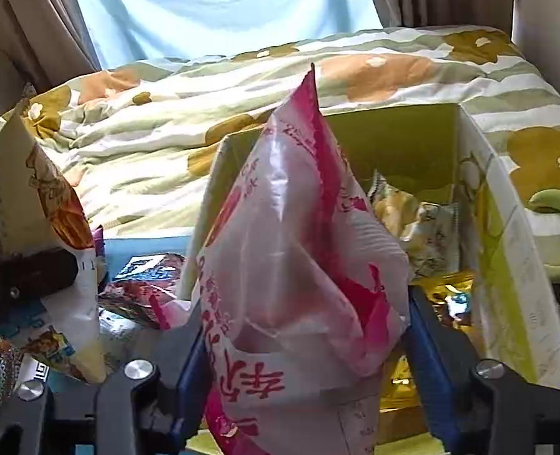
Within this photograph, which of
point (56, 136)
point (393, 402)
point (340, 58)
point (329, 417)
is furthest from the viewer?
point (56, 136)

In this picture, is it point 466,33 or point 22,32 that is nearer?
point 466,33

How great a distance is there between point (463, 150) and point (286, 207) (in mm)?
329

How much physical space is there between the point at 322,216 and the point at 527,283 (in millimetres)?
215

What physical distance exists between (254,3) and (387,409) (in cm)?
153.0

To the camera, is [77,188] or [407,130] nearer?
[407,130]

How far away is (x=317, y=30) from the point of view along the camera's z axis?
4.711 feet

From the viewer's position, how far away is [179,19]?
4.675 ft

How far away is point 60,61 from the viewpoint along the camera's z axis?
4.508 feet

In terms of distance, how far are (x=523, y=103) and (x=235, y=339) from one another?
0.94m

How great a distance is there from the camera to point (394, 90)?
2.936 ft

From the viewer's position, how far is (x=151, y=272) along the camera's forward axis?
14.39 inches

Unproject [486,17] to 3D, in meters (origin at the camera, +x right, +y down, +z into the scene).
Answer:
(0.779, -0.795, 1.146)

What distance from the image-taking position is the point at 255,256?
0.09 meters

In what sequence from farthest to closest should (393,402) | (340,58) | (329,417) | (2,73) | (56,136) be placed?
(2,73) → (56,136) → (340,58) → (393,402) → (329,417)

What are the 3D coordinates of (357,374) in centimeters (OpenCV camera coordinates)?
(1.8, 3.6, 8.7)

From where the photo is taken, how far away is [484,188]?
31.0 cm

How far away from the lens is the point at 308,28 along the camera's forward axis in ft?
4.70

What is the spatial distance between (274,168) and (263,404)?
0.06m

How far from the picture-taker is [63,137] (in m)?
1.17

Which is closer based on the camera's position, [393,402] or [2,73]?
[393,402]

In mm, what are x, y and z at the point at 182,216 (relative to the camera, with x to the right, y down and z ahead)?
(-206, -22, 792)

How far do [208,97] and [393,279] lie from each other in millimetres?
1077
